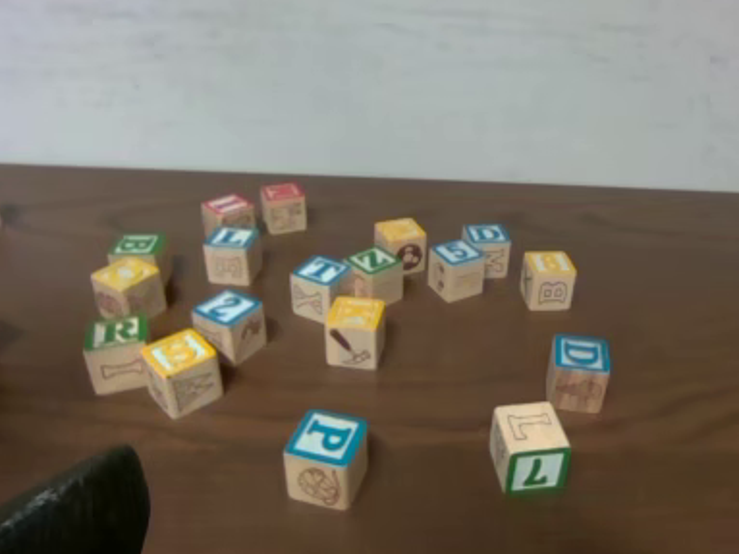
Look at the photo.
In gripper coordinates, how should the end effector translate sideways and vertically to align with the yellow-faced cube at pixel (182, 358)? left by 5.6 inches, then down by 4.0 inches
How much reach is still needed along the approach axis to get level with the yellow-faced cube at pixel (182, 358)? 7.9 inches
